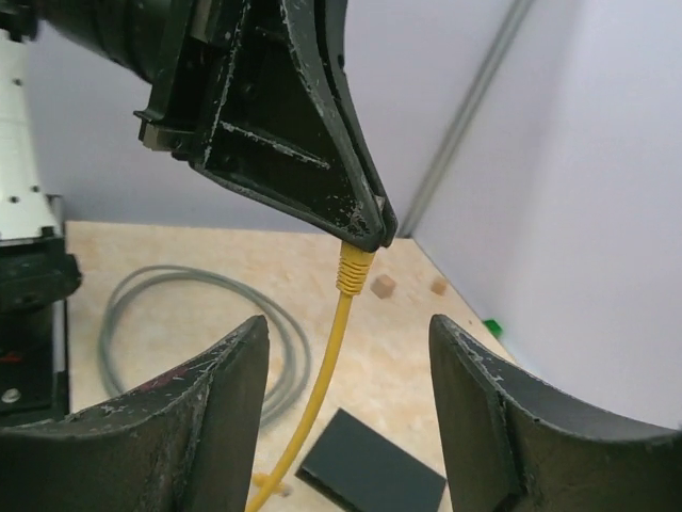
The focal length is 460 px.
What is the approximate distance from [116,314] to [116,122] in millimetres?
310

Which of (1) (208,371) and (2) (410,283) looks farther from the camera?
(2) (410,283)

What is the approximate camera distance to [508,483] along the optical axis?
71 millimetres

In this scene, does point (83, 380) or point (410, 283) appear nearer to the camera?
point (83, 380)

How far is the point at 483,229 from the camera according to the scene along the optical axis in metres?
0.958

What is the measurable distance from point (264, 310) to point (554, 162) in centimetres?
58.1

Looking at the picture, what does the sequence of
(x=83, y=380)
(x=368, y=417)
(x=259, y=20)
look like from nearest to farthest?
(x=259, y=20), (x=83, y=380), (x=368, y=417)

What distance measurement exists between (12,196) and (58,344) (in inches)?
7.35

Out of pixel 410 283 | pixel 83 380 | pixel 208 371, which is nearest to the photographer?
pixel 208 371

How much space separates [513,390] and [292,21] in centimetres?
14.7

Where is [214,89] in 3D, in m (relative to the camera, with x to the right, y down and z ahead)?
(-0.049, -0.066, 0.184)

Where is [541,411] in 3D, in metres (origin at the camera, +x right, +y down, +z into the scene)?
(0.032, 0.025, 0.072)

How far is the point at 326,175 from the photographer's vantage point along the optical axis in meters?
0.183

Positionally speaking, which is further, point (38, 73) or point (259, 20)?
point (38, 73)

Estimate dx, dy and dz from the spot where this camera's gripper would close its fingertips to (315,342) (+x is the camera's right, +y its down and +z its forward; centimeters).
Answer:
(-4.0, 11.0, 55.2)

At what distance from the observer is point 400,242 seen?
106.3 centimetres

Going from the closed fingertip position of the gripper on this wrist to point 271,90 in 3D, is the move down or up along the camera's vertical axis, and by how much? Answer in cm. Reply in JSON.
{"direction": "up", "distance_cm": 8.8}

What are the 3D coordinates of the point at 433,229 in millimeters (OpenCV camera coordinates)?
(218, -61, 1080)

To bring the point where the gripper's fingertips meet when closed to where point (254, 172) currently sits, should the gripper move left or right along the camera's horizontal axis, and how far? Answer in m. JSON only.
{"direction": "left", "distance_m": 0.040}

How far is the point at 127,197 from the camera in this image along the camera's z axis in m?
0.813

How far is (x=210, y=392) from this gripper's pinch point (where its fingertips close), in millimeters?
67

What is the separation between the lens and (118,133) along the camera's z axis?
740mm

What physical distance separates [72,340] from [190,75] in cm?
48.8

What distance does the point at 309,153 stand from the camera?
0.185m

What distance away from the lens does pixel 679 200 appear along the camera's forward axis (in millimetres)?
657

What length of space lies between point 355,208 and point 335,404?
19.24 inches

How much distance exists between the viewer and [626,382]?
2.327 feet
